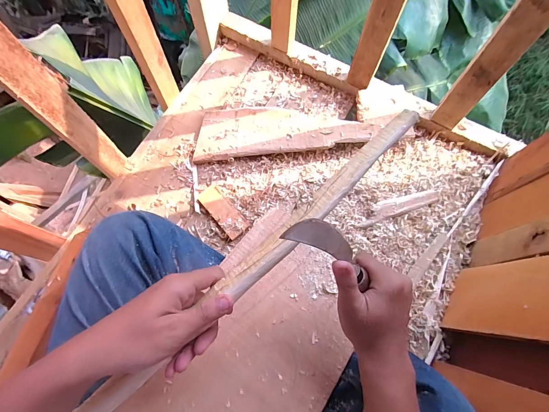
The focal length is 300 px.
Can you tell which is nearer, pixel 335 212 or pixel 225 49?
pixel 335 212

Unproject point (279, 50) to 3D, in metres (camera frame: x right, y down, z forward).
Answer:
(0.011, -0.365, 0.704)

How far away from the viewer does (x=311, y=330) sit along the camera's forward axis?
1.224 feet

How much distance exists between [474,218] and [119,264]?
0.631m

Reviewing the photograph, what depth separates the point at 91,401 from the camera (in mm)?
285

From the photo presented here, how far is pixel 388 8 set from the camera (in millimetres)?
508

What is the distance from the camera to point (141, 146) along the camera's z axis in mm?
663

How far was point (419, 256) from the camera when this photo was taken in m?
0.562

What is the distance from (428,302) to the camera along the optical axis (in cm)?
53.3

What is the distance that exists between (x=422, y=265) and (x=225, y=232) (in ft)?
1.233

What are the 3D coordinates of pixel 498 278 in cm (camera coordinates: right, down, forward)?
(32.8, 10.6, 43.7)

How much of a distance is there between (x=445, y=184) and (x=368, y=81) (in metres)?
0.274

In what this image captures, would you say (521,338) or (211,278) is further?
(521,338)

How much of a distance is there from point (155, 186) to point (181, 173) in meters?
0.059

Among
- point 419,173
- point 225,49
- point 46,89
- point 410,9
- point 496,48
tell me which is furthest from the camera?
point 410,9

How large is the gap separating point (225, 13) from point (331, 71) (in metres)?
0.308

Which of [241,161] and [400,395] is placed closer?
[400,395]

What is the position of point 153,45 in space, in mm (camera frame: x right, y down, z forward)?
(-231, -306, 570)

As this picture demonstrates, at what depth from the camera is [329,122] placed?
0.646m

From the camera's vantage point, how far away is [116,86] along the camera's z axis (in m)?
1.091

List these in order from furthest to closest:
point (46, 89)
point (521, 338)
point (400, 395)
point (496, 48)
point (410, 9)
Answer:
1. point (410, 9)
2. point (496, 48)
3. point (46, 89)
4. point (521, 338)
5. point (400, 395)

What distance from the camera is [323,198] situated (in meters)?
0.271

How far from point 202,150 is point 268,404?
1.592 ft
